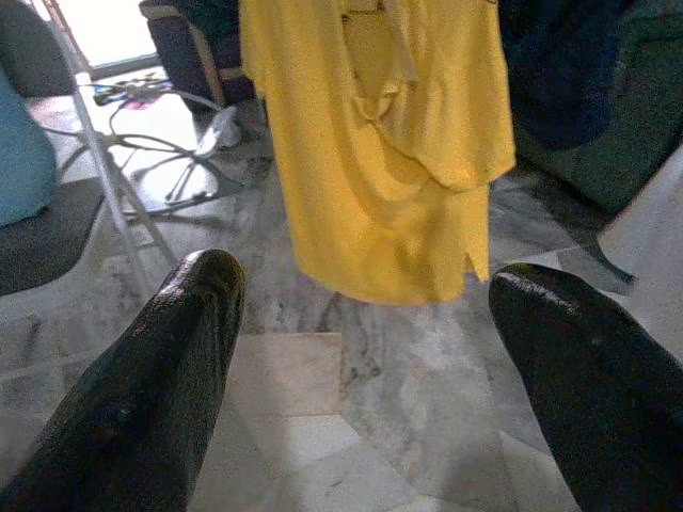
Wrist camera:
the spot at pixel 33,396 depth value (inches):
36.9
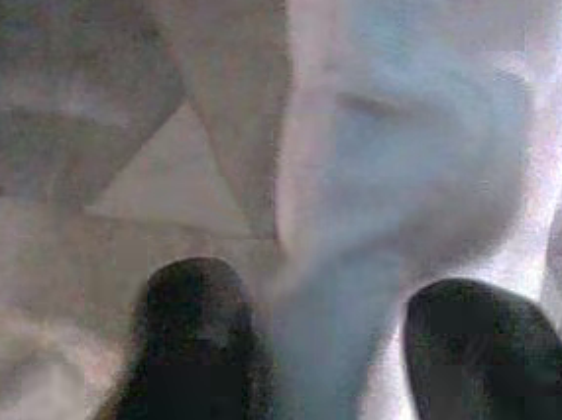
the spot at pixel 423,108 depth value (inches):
4.1
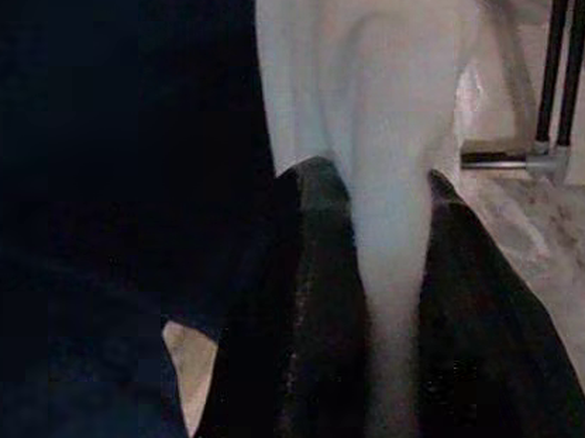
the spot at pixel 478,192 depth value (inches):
30.8
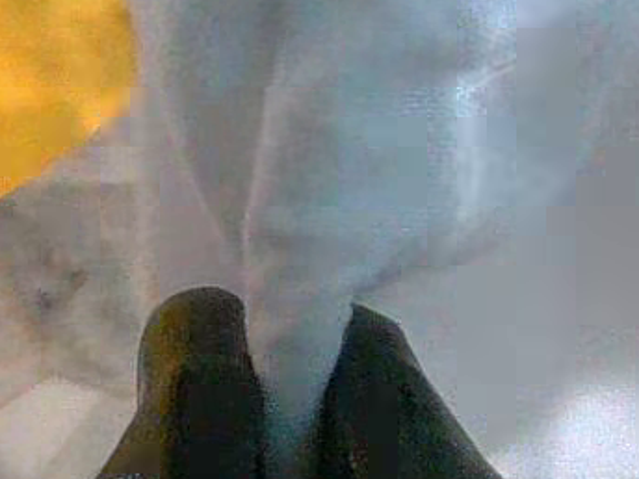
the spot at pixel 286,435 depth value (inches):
2.7
